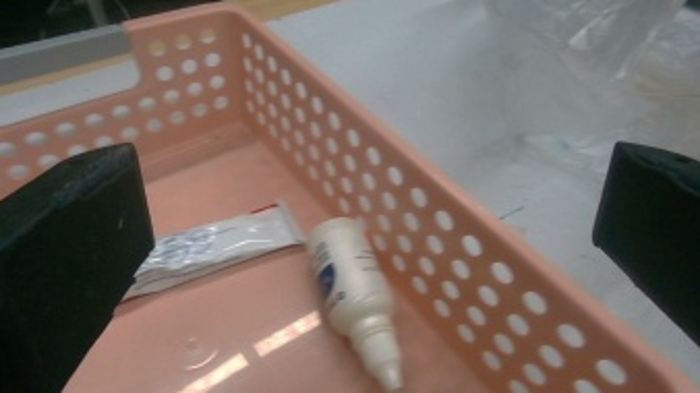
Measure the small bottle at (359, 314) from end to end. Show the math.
Physical size ≈ 7.6 cm
Edge pixels: (338, 217), (373, 376)
Size in pixels = sqrt((373 - 338)^2 + (376 - 217)^2) = 163 px
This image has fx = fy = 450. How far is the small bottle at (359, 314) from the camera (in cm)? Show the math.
Distance = focal length * physical size / size in pixels = 450 * 7.6 / 163 = 21.0 cm
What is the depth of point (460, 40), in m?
0.423
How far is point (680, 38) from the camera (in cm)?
44.8
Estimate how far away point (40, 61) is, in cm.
22.6
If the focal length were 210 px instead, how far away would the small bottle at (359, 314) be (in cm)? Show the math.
Distance = focal length * physical size / size in pixels = 210 * 7.6 / 163 = 9.8 cm
